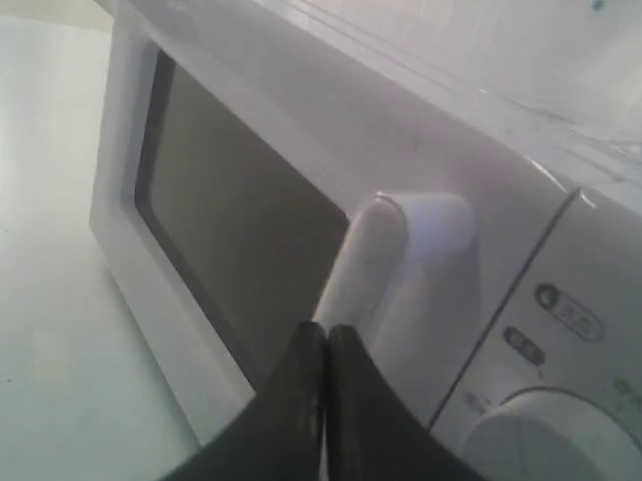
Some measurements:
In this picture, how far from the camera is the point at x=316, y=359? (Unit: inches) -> 3.9 in
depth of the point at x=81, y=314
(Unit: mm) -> 396 mm
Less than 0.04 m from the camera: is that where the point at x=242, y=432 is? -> No
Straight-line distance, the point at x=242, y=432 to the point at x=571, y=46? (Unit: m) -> 0.525 m
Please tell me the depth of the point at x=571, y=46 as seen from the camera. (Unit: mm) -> 489 mm
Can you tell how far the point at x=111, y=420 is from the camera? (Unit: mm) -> 324 mm
